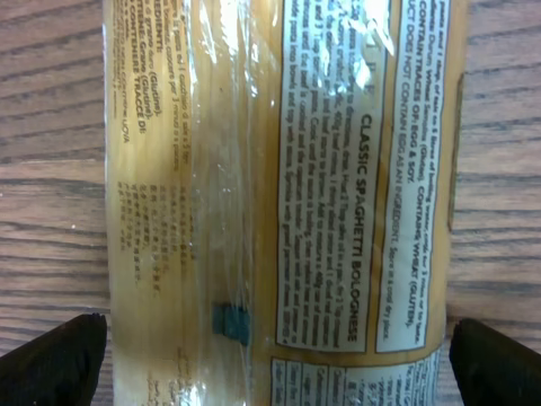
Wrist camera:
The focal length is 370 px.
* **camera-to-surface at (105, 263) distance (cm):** 11.4
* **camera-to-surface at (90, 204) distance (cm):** 11.2
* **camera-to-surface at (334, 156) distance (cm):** 6.7
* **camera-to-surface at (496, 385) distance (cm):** 7.5
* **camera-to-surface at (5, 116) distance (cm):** 11.2
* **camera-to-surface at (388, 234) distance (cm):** 6.9
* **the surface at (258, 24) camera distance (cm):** 6.6
